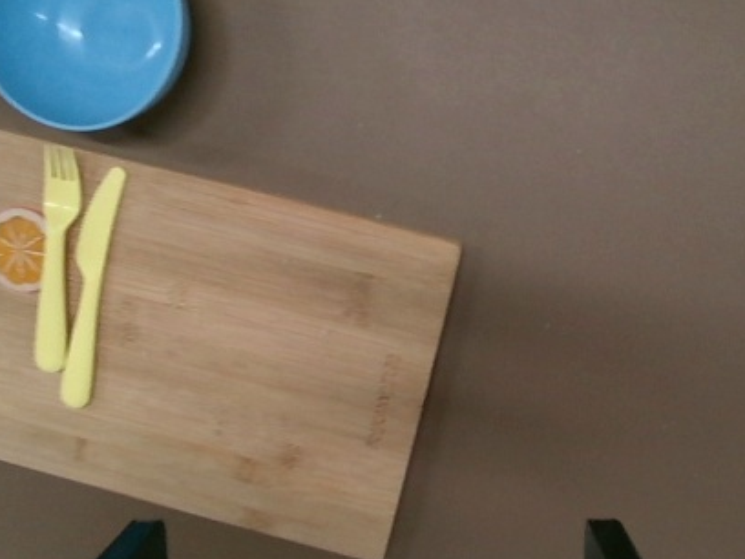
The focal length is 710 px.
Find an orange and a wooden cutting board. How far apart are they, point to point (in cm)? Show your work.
Orange: at (17, 231), depth ≈ 48.4 cm
Wooden cutting board: at (272, 324), depth ≈ 48.1 cm
Offset in the image plane ≈ 18.8 cm
Depth offset = 48.4 − 48.1 = 0.3 cm
Straight-line distance = √(offset in the image plane² + depth offset²) = √(18.8² + 0.3²) = 18.8 cm
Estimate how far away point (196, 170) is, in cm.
48.4
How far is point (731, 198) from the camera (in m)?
0.458
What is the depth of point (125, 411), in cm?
50.1
